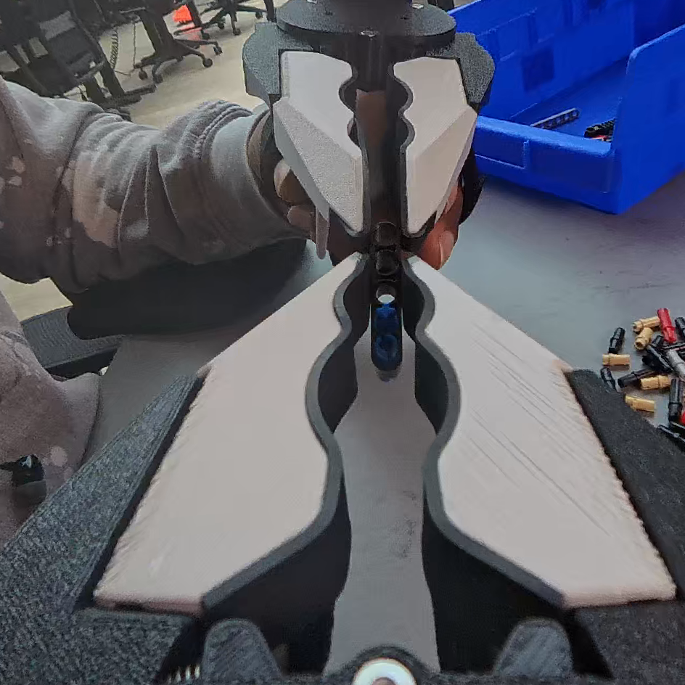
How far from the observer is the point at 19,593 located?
6.8cm

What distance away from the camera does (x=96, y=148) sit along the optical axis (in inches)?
15.82

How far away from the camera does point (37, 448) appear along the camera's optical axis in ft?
0.99

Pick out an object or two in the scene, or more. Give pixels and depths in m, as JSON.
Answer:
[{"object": "small black pin", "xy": [385, 244], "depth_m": 0.145}, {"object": "blue pin", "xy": [385, 339], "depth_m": 0.132}, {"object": "short black beam", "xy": [385, 288], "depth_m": 0.135}]

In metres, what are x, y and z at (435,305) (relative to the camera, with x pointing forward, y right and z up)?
(0.113, 0.019, 0.008)

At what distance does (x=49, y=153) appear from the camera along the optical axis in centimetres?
39.2

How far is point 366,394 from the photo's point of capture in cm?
29.9

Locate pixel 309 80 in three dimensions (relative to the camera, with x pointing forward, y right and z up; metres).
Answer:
(0.194, -0.010, 0.088)

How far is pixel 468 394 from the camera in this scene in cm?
9.1

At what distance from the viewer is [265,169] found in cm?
31.4

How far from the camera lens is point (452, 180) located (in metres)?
0.17
